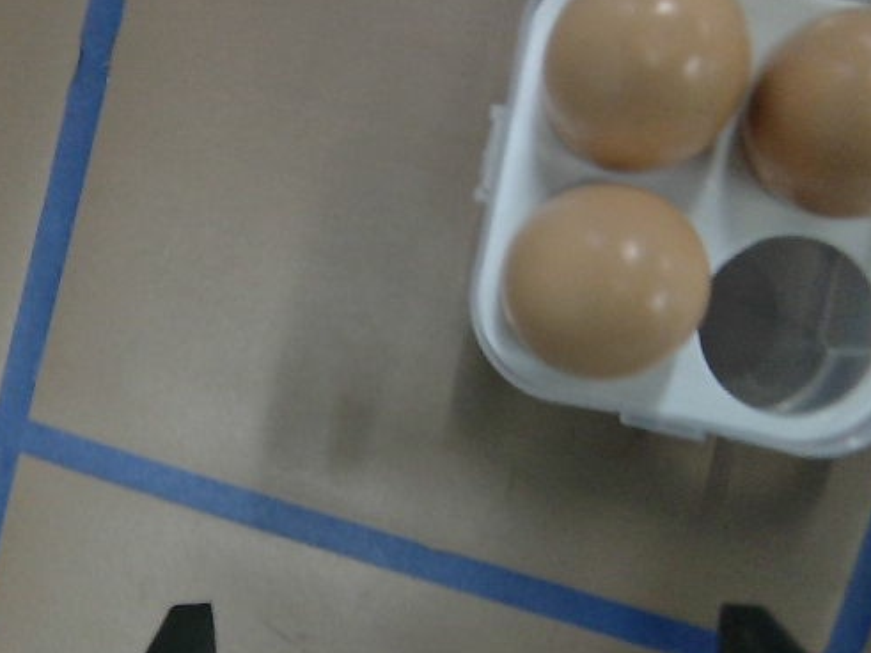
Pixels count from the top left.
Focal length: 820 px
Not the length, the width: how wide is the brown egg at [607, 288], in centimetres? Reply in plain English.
Roughly 4.0 cm.
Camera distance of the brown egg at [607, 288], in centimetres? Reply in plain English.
15.9 cm, roughly.
